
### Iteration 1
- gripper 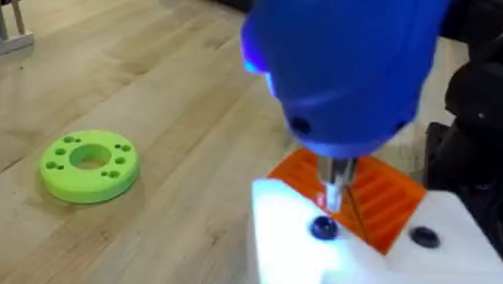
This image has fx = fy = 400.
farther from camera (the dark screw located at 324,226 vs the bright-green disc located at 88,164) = bright-green disc
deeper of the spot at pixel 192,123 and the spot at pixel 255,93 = spot at pixel 255,93
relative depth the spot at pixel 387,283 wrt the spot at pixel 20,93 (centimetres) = -37.9
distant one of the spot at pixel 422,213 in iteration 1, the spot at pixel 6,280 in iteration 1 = spot at pixel 6,280 in iteration 1

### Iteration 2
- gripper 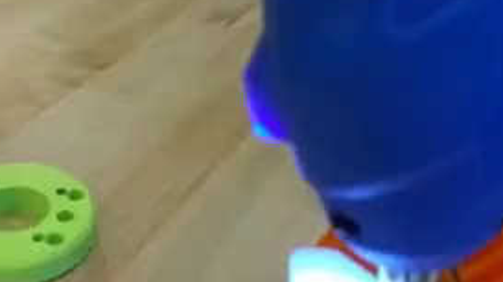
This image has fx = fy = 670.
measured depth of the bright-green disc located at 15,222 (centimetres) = 39.2

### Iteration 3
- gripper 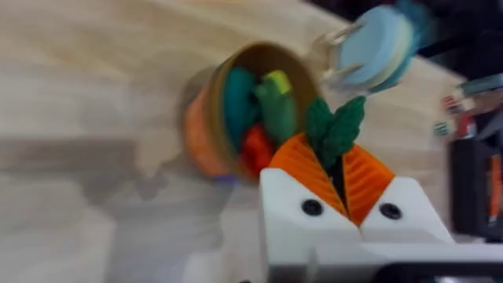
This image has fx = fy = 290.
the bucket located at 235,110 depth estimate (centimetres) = 26.9
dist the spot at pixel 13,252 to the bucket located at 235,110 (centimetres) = 21.1
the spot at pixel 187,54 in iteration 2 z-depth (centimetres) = 59.7
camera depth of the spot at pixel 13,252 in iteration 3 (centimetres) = 22.2
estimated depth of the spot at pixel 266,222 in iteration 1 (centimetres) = 11.6
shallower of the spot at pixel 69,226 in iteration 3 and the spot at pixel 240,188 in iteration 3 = spot at pixel 69,226 in iteration 3
